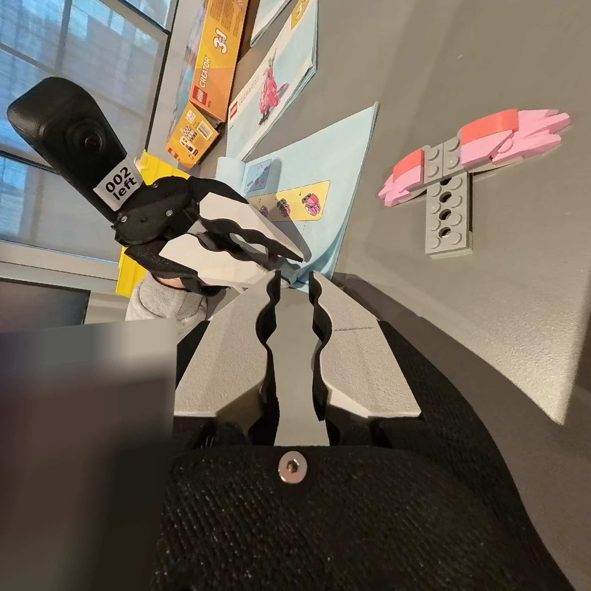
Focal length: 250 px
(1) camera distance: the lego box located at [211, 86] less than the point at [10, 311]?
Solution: yes
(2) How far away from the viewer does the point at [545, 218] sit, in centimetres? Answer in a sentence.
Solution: The point at [545, 218] has a depth from the camera of 8.6 cm.
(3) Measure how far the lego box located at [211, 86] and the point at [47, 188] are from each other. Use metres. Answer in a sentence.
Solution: Measured in 3D, the distance from the lego box located at [211, 86] to the point at [47, 188] is 2.861 m.
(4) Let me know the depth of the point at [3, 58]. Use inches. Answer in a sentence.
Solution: The estimated depth of the point at [3, 58] from the camera is 75.6 in.
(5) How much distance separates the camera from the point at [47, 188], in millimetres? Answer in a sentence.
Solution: In this image, the depth of the point at [47, 188] is roughly 2237 mm.
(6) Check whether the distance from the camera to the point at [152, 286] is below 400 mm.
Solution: yes
